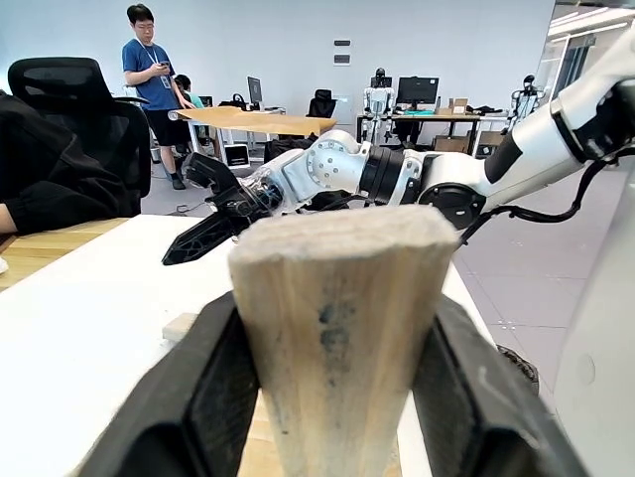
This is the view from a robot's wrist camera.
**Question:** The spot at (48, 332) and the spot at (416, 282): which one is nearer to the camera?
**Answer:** spot at (416, 282)

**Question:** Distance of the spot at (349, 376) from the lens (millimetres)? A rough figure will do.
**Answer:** 74

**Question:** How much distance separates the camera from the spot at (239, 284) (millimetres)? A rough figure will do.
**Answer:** 65

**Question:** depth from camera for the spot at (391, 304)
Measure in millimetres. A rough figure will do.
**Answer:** 64

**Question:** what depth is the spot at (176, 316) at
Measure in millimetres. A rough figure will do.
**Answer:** 379

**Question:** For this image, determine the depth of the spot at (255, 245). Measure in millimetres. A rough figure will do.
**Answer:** 63

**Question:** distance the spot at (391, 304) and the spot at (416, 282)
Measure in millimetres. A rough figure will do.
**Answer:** 7

